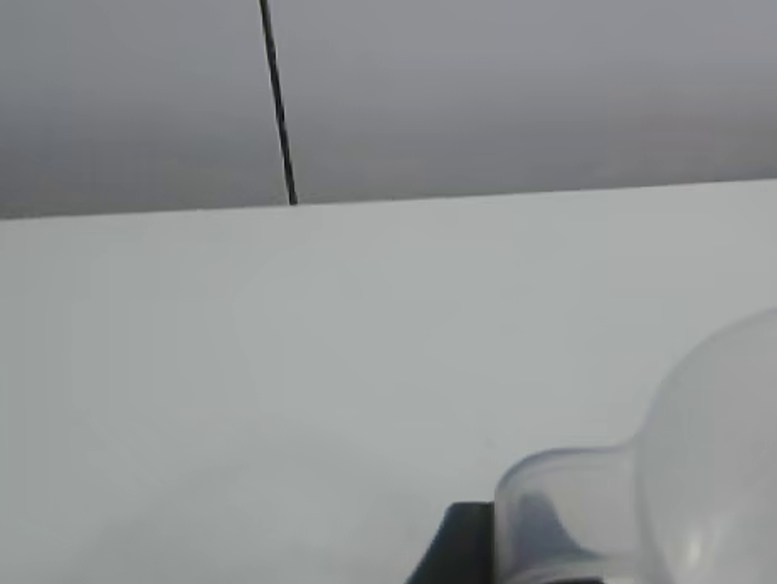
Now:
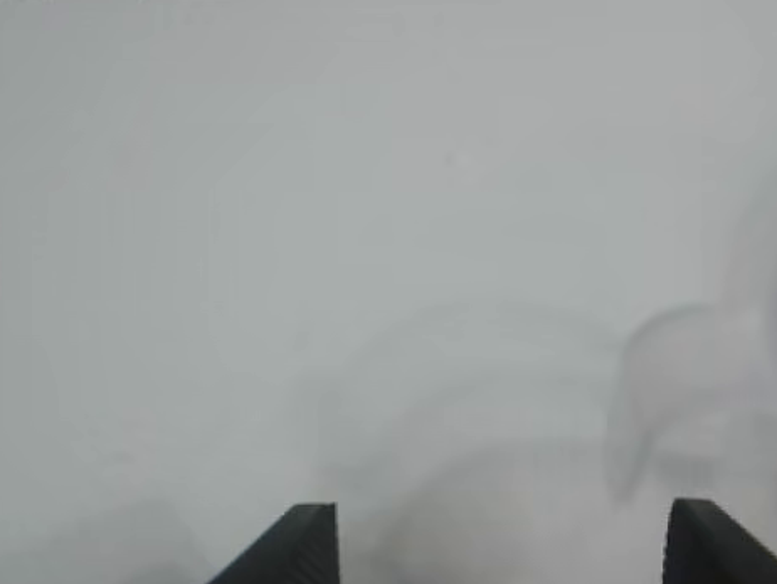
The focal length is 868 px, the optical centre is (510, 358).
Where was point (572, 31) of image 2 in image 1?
[610, 313]
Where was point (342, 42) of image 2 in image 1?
[403, 321]
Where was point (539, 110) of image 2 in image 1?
[579, 396]
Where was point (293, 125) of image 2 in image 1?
[357, 406]
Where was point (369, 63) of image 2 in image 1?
[427, 342]
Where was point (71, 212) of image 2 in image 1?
[156, 495]
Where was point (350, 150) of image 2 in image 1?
[408, 435]
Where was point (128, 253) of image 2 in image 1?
[205, 540]
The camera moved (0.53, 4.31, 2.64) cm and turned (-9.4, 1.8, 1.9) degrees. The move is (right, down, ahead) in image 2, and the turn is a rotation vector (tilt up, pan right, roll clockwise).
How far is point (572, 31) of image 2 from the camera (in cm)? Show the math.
In image 1: (610, 313)
Lens distortion: small
Corrected for the turn = (610, 313) rotated by (9.4, -1.8, -1.9) degrees = (580, 165)
Parallax in y = 165 - 31 = 134 px
Pixels from centre = 165 - 358 = -193 px
Depth = (focal length · move down - pixels from centre · move ahead) / parallax = (868 · 4.31 - (-193) · 2.64) / 134 = (3741.08 - (-509.52)) / 134 = 4250.6 / 134 = 31.7 cm
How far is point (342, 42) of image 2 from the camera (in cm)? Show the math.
In image 1: (403, 321)
Lens distortion: small
Corrected for the turn = (403, 321) rotated by (9.4, -1.8, -1.9) degrees = (369, 180)
Parallax in y = 180 - 42 = 138 px
Pixels from centre = 180 - 358 = -178 px
Depth = (focal length · move down - pixels from centre · move ahead) / parallax = (868 · 4.31 - (-178) · 2.64) / 138 = (3741.08 - (-469.92)) / 138 = 4211 / 138 = 30.5 cm
